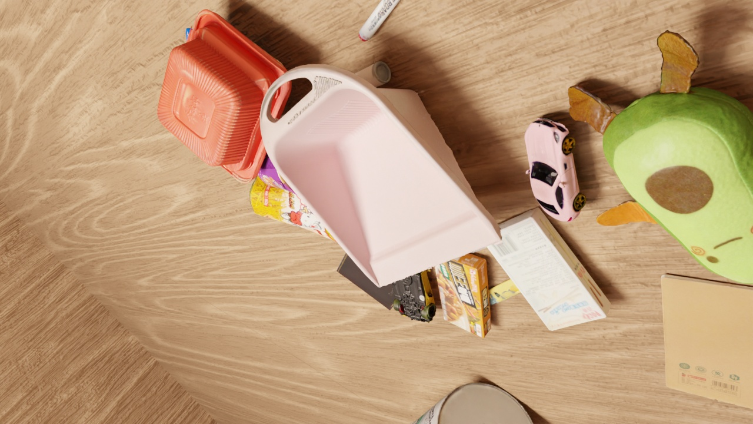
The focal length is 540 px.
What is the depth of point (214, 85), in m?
0.655
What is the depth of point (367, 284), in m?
0.932
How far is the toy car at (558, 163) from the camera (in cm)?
57.2
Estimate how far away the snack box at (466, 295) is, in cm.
80.8
